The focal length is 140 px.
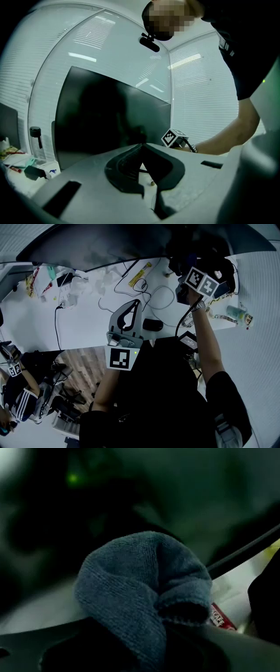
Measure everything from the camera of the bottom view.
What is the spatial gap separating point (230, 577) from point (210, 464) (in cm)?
19.3

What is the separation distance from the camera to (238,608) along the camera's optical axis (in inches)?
7.59

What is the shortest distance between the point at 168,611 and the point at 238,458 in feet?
0.498

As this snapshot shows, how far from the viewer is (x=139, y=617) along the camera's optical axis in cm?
8.3

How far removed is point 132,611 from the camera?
0.276 feet

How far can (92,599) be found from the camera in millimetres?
85

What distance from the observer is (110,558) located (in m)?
0.100

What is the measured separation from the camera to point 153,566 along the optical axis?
0.103 m

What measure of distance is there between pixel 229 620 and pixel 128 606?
0.175 meters

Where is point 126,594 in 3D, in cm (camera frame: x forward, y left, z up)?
(8.7, 0.9, -2.2)

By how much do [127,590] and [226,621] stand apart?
17.5 cm

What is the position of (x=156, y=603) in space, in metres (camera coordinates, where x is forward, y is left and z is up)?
(0.093, -0.011, -0.030)

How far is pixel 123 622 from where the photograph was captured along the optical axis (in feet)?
0.265

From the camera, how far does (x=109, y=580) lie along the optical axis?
90 millimetres

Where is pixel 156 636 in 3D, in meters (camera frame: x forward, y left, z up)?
(0.081, -0.010, -0.049)

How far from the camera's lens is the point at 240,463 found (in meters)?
0.096

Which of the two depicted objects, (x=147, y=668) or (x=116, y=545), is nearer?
(x=147, y=668)

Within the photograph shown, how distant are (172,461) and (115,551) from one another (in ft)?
0.279

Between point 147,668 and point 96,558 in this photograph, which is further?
point 96,558

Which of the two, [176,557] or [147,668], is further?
[176,557]

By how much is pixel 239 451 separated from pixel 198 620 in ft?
0.509
